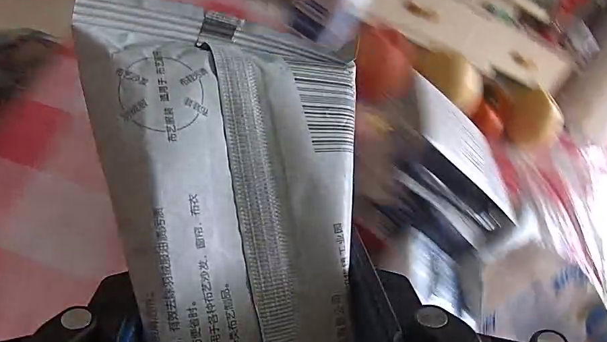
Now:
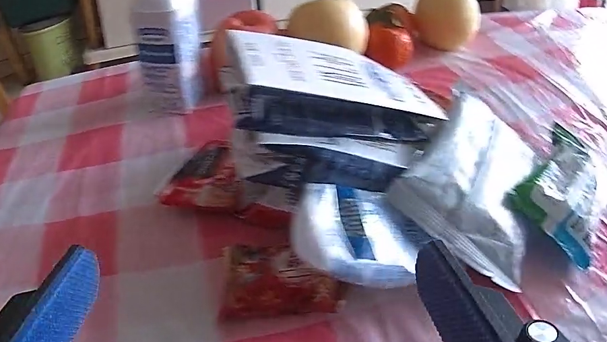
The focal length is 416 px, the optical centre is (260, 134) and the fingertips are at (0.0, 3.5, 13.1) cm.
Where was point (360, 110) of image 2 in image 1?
[467, 187]
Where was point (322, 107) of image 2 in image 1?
[448, 173]
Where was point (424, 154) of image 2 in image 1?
[487, 241]
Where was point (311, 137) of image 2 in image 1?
[429, 192]
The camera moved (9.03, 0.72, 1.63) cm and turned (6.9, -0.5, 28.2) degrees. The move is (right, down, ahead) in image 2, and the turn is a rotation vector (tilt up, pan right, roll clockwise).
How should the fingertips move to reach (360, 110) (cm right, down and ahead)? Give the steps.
Match in image 1: (467, 187)
Lens distortion: too large to triangulate
Depth ≈ 21.9 cm
Right of the camera = (x − centre x) × depth ÷ focal length = (360 − 260) × 21.9 ÷ 416 = 5.3 cm
Down from the camera = (y − centre y) × depth ÷ focal length = (110 − 134) × 21.9 ÷ 416 = -1.3 cm
Offset = (right, down, depth) − fingertips = (5.3, -1.3, 21.9) − (0.0, 3.5, 13.1) = (5.3, -4.8, 8.8) cm
Between the fingers? no
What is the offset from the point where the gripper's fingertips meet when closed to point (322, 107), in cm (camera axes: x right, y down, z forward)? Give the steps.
Match in image 1: (448, 173)
Lens distortion: too large to triangulate
Depth ≈ 21.1 cm
Right of the camera = (x − centre x) × depth ÷ focal length = (322 − 260) × 21.1 ÷ 416 = 3.1 cm
Down from the camera = (y − centre y) × depth ÷ focal length = (107 − 134) × 21.1 ÷ 416 = -1.4 cm
Offset = (right, down, depth) − fingertips = (3.1, -1.4, 21.1) − (0.0, 3.5, 13.1) = (3.1, -4.9, 8.0) cm
Between the fingers? no
